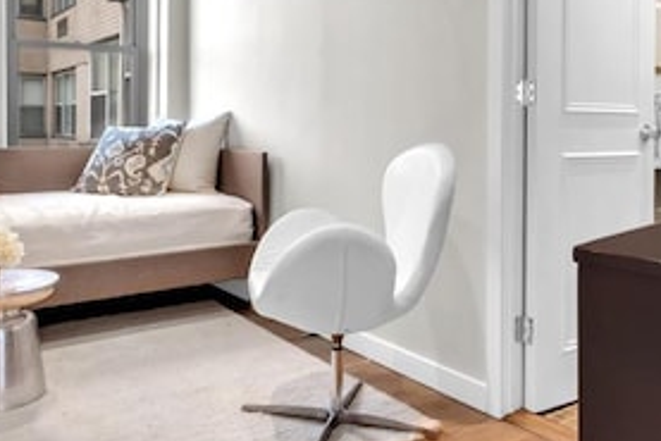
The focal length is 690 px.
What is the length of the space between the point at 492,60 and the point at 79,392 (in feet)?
6.08

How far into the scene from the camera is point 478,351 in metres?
2.43

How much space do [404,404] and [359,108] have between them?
118 centimetres

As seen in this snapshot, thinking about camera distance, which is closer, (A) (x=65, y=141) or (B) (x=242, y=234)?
(B) (x=242, y=234)

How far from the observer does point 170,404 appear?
8.07 ft

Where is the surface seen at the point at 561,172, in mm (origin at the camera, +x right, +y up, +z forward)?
(790, 169, 2327)

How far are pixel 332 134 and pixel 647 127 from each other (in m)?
1.30

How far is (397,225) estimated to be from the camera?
2399 mm

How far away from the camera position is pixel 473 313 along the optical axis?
244 centimetres

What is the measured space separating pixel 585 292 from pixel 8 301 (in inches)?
81.1

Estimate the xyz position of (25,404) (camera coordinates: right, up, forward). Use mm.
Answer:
(-1030, -605, 2463)

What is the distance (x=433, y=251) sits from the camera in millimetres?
2151

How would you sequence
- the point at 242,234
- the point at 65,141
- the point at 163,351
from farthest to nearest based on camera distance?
1. the point at 65,141
2. the point at 242,234
3. the point at 163,351

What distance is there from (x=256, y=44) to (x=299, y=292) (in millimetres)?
1960

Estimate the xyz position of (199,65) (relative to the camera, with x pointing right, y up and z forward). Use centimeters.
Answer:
(-82, 98, 425)

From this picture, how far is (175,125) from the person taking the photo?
12.5 ft

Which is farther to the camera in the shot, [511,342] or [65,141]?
[65,141]

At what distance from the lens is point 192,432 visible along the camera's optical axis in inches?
88.4

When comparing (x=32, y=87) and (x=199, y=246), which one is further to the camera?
(x=32, y=87)

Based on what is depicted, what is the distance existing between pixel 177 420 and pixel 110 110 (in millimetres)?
2727

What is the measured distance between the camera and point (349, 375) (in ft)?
9.06

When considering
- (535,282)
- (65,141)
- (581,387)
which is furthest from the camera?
(65,141)

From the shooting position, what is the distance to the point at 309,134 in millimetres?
3233
